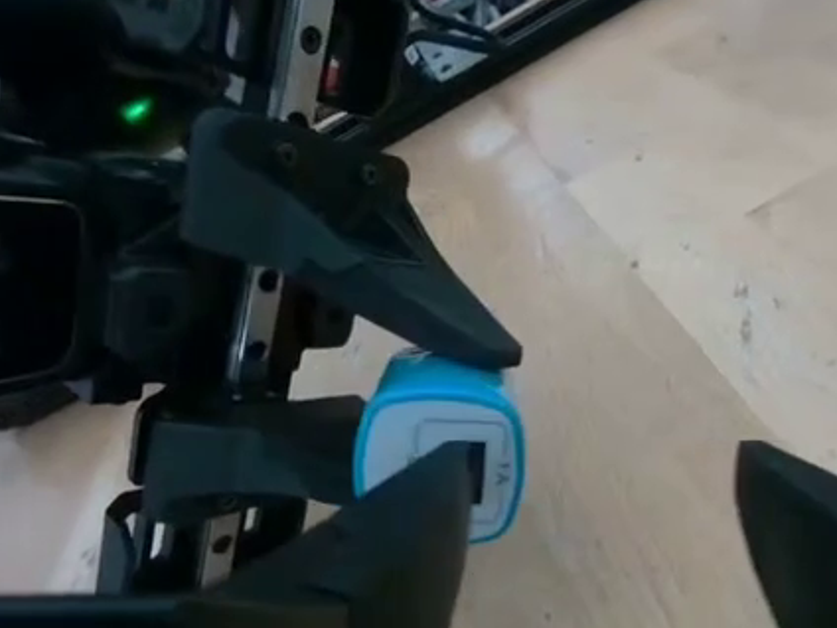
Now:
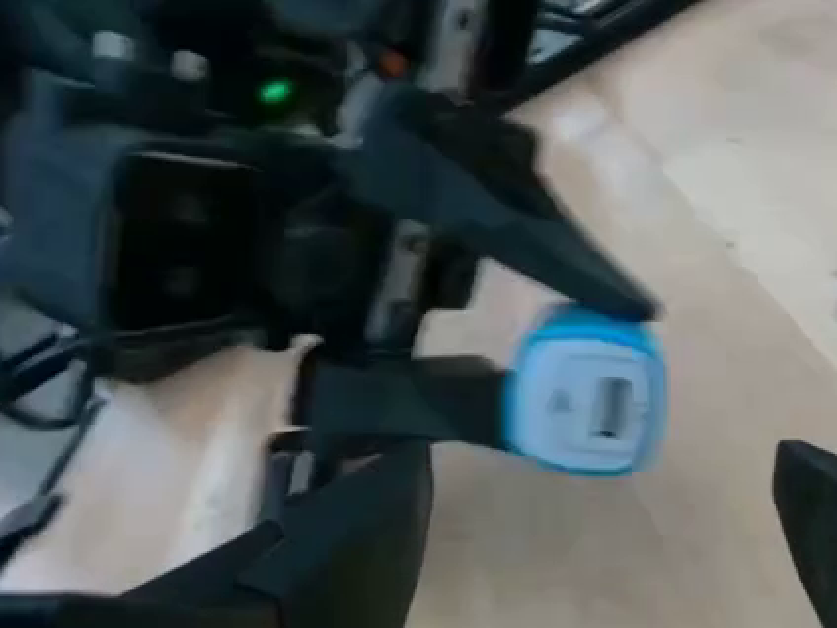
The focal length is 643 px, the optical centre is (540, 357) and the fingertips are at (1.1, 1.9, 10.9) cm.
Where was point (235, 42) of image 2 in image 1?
[85, 56]
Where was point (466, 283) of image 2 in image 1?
[344, 319]
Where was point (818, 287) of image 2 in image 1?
[719, 307]
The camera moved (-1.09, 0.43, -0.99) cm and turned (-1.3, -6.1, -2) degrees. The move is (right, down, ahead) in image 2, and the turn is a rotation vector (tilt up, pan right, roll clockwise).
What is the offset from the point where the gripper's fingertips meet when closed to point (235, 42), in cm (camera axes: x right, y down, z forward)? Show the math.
Same point in image 1: (85, 56)
Lens distortion: small
Corrected for the turn = (85, 56) rotated by (1.3, 6.1, 2) degrees = (187, 44)
Shift in x = 187 − 235 = -48 px
Pixels from centre = 187 − 540 = -353 px
Depth = (focal length × move right − pixels from centre × move ahead) / shift = (643 × (-1.09) − (-353) × (-0.99)) / (-48) = (-700.87 − 349.47) / (-48) = -1050.34 / (-48) = 21.9 cm
Right of the camera = (x − centre x) × depth / focal length = (235 − 540) × 21.9 / 643 = -10.4 cm
Down from the camera = (y − centre y) × depth / focal length = (42 − 357) × 21.9 / 643 = -10.7 cm
Offset = (right, down, depth) − fingertips = (-10.4, -10.7, 21.9) − (1.1, 1.9, 10.9) = (-11.5, -12.6, 11.0) cm
Would the fingertips close on that exact spot? no
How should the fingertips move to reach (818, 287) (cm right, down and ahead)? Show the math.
Same point in image 1: (719, 307)
Lens distortion: small
Corrected for the turn = (719, 307) rotated by (1.3, 6.1, 2) degrees = (798, 298)
Shift in x = 798 − 818 = -20 px
Pixels from centre = 798 − 540 = 258 px
Depth = (focal length × move right − pixels from centre × move ahead) / shift = (643 × (-1.09) − 258 × (-0.99)) / (-20) = (-700.87 − (-255.42)) / (-20) = -445.45 / (-20) = 22.3 cm
Right of the camera = (x − centre x) × depth / focal length = (818 − 540) × 22.3 / 643 = 9.6 cm
Down from the camera = (y − centre y) × depth / focal length = (287 − 357) × 22.3 / 643 = -2.4 cm
Offset = (right, down, depth) − fingertips = (9.6, -2.4, 22.3) − (1.1, 1.9, 10.9) = (8.5, -4.3, 11.4) cm
Would the fingertips close on that exact spot? no
